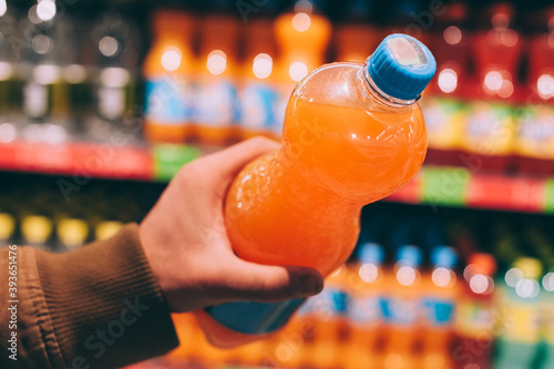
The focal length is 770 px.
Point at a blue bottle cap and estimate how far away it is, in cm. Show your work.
Position in the image: (401, 67)
Endpoints: (371, 55), (431, 78)
Apparent size = √((431 - 371)² + (78 - 55)²) = 64 px
Real size ≈ 3.2 cm
Distance from the camera = focal length × real size / apparent size = 770 × 3.2 / 64 = 38.5 cm
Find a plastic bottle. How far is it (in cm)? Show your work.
Position in the image: (326, 174)
Endpoints: (213, 340), (414, 39)
Apparent size = √((414 - 213)² + (340 - 39)²) = 362 px
Real size ≈ 20.3 cm
Distance from the camera = focal length × real size / apparent size = 770 × 20.3 / 362 = 43.2 cm
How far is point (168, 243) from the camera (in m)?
0.481
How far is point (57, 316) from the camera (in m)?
0.466
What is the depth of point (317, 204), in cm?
44.6
